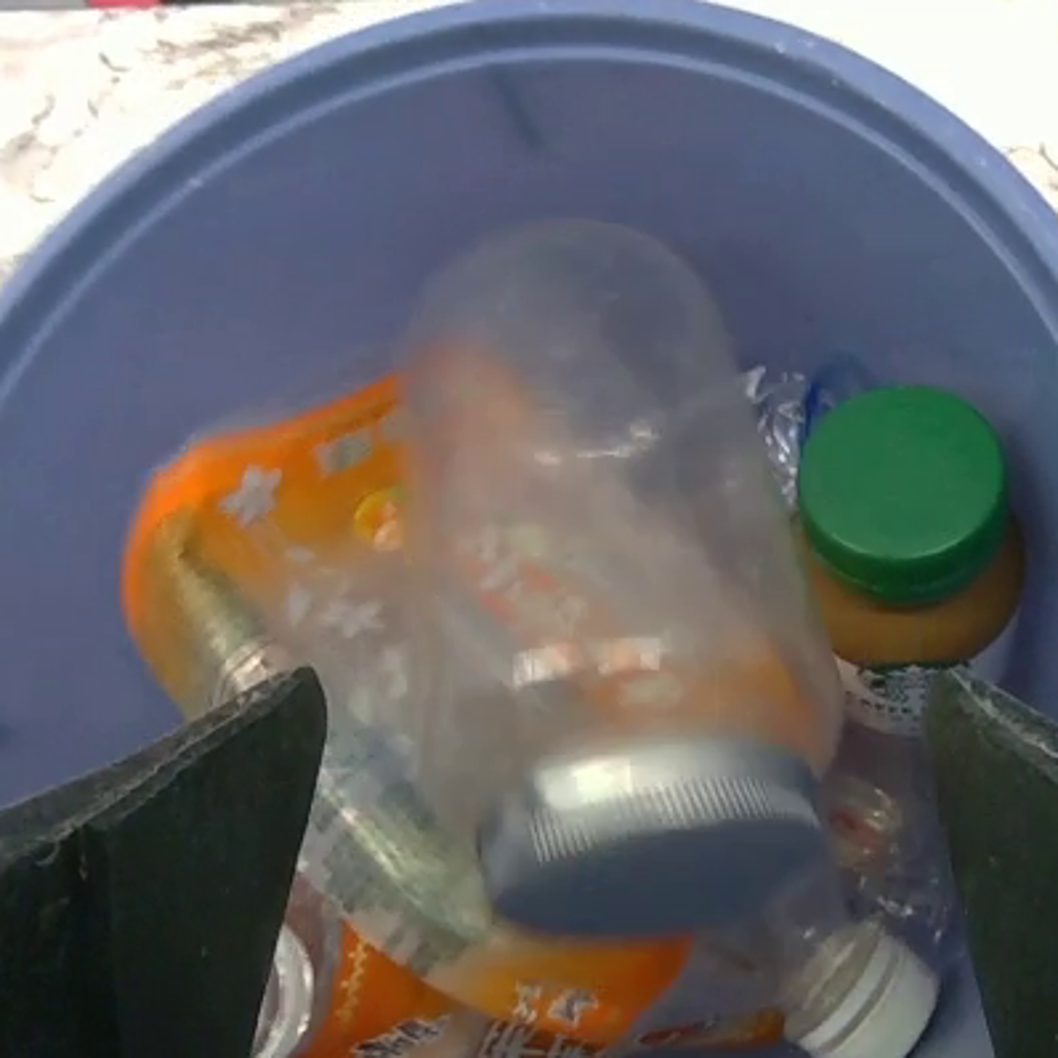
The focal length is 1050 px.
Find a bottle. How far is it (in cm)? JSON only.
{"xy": [631, 697], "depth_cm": 16.1}
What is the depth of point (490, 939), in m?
0.19
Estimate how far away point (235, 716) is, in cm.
12.6
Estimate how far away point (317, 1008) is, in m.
0.20
